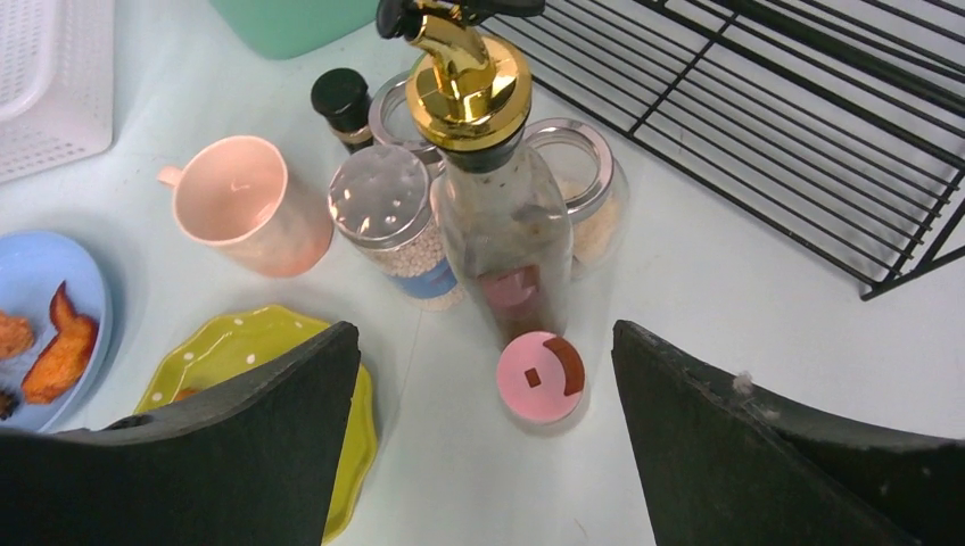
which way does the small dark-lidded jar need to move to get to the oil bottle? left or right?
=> right
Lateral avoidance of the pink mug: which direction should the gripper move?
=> right
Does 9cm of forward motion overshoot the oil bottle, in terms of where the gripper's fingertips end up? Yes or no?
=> Yes
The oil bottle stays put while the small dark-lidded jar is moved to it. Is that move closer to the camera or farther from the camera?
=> closer
